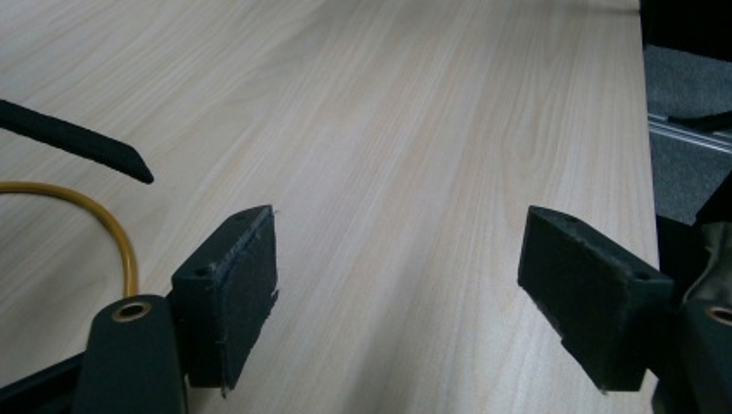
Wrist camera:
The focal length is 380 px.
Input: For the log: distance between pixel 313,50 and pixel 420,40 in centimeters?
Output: Approx. 8.1 cm.
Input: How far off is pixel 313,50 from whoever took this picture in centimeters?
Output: Approx. 27.0 cm.
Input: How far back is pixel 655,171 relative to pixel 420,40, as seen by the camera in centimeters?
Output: Approx. 84.5 cm.
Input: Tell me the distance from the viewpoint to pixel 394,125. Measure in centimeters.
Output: Approx. 22.9 cm.
